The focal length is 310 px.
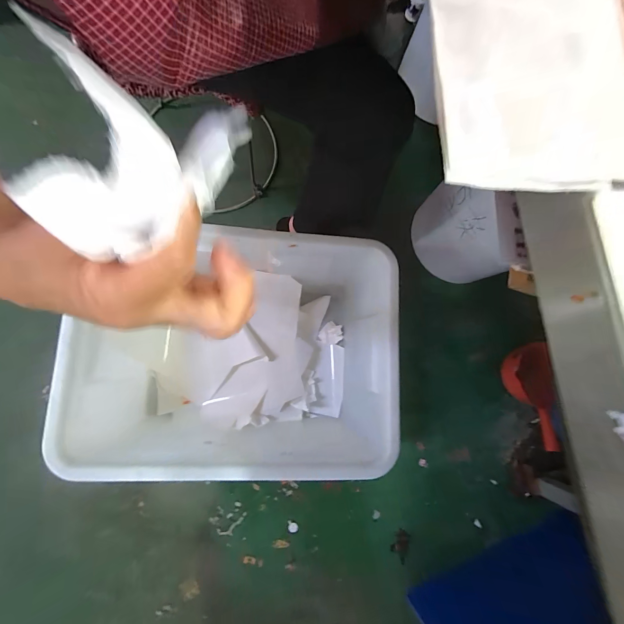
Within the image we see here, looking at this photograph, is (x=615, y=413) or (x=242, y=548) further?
(x=242, y=548)

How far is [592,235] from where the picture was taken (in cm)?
16.9

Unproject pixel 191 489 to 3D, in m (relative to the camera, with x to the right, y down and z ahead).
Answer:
(-0.291, 0.427, 0.741)

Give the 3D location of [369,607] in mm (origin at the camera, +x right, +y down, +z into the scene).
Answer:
(139, 708, 739)

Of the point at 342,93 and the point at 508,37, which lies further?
the point at 342,93

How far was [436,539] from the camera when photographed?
808mm

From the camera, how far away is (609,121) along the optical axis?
177 millimetres

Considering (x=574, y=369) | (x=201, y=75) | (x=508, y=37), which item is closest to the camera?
(x=508, y=37)

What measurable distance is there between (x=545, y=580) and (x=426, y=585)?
10.66 inches

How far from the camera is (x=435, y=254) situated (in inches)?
32.95

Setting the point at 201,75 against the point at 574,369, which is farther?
the point at 201,75

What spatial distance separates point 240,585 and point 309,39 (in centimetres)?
104.0

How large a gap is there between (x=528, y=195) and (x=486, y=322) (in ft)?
2.750

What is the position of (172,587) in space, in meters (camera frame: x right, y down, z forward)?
(-0.324, 0.642, 0.717)

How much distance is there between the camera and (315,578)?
757 millimetres

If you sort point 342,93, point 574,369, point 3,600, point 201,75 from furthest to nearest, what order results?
point 3,600 > point 342,93 > point 201,75 > point 574,369

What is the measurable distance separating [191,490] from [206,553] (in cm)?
15.2

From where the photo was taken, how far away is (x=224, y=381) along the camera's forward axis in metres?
0.732

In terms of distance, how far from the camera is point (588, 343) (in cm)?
17.5

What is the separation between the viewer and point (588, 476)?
0.182 m

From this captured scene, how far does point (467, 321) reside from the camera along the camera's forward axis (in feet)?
3.146

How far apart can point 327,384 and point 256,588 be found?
50.7cm

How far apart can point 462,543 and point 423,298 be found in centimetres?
66.3
